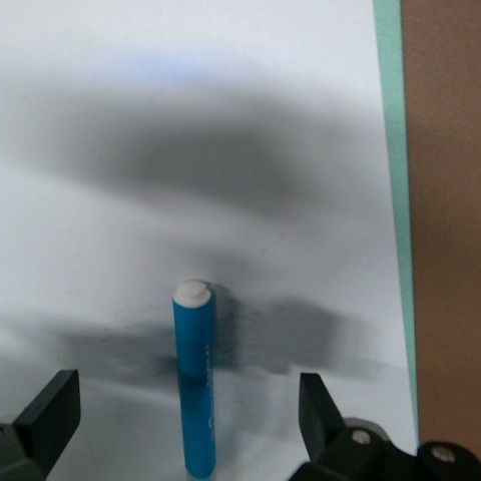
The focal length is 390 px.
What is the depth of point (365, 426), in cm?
11.2
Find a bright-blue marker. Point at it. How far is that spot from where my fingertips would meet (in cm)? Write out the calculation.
Where the fingertips would meet: at (193, 383), depth ≈ 16.4 cm
Bright-blue marker: at (192, 298), depth ≈ 15.5 cm
Forward = object depth − fingertip depth = 15.5 − 16.4 = -0.9 cm
Right of the fingertips ≈ 0.0 cm
Down from the fingertips ≈ -3.7 cm
Total distance = √(forward² + right² + down²) = √((-0.9)² + 0.0² + (-3.7)²) = 3.8 cm
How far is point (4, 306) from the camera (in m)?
0.171
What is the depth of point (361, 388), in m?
0.179
